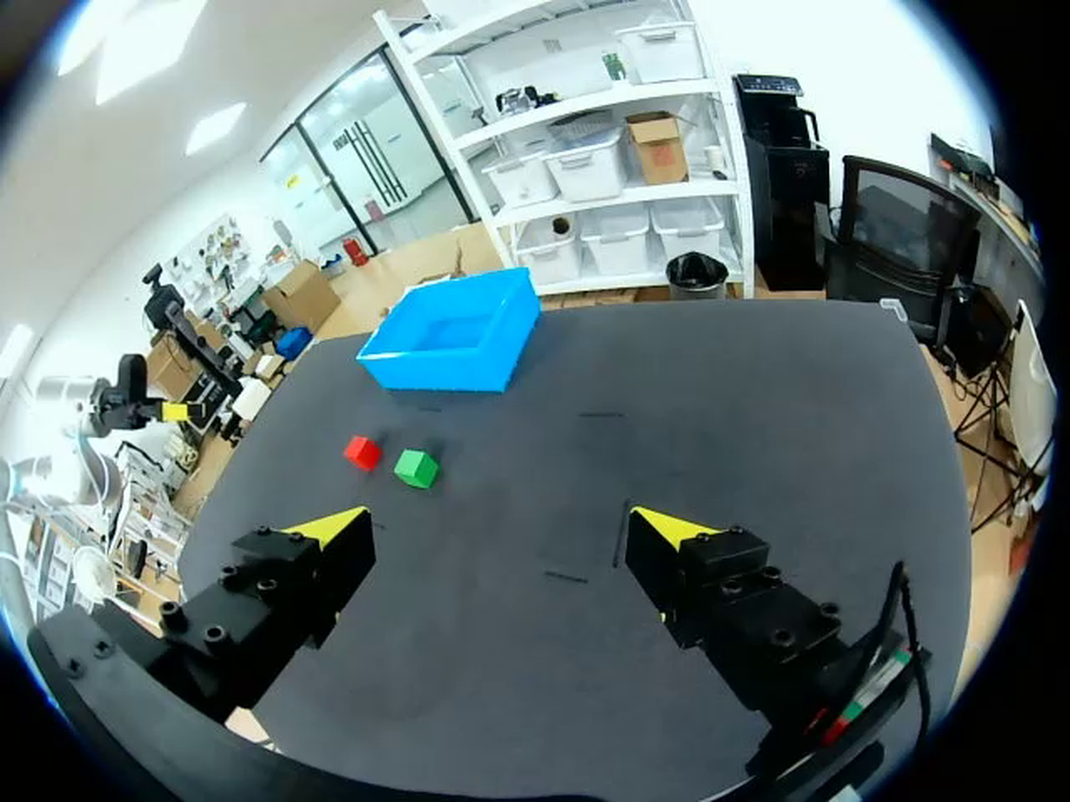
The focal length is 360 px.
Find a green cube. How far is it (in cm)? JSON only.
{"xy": [413, 468], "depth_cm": 34.8}
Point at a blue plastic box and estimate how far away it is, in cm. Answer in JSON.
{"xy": [455, 335], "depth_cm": 54.5}
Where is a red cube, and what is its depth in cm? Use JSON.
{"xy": [361, 451], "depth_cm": 40.4}
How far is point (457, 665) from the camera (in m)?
0.219
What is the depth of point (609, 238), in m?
1.354
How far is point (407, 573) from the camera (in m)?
0.296
